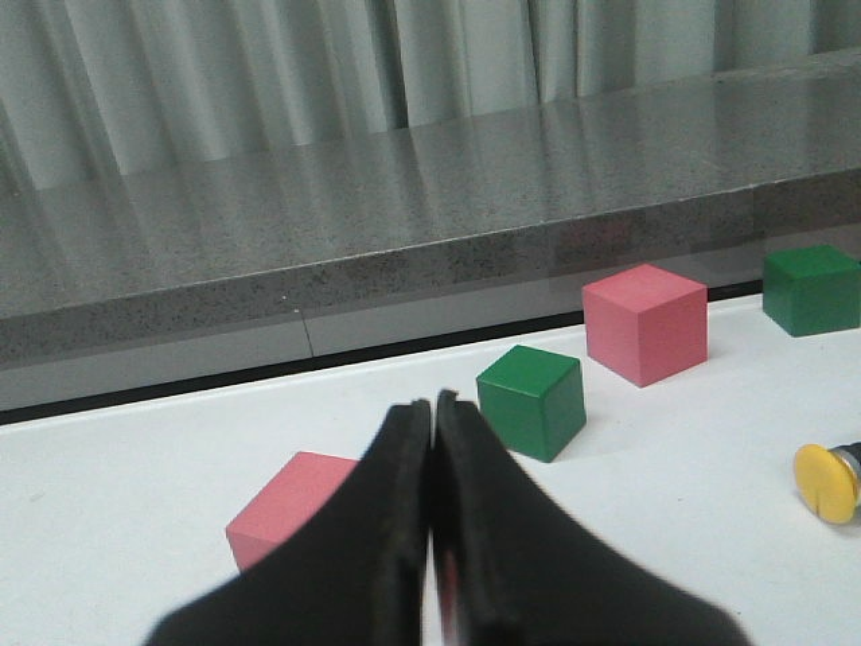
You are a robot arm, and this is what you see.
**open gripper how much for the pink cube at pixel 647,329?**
0.082 m

